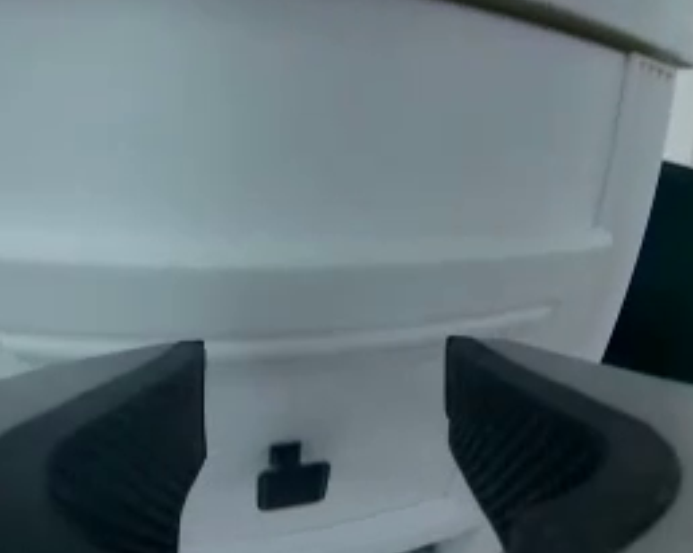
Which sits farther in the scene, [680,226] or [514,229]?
[680,226]

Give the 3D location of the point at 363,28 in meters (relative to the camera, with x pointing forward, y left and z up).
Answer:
(0.118, -0.007, 0.082)

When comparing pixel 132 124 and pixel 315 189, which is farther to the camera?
pixel 315 189

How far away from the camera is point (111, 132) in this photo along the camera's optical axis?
0.11m

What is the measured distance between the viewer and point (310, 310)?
15.8 centimetres

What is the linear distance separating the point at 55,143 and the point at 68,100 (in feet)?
0.05

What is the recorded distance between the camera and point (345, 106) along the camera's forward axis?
0.423 feet

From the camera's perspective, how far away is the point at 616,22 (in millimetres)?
142

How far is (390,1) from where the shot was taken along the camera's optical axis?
0.12m

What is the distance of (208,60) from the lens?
10.8cm

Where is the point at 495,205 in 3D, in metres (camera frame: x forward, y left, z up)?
(0.170, -0.065, 0.029)

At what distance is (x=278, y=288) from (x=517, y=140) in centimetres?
11.5

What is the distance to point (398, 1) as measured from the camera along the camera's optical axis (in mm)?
117

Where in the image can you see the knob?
(296, 479)

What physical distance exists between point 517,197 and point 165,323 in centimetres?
15.4

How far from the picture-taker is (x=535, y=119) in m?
0.16

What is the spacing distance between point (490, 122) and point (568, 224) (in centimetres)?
7.7
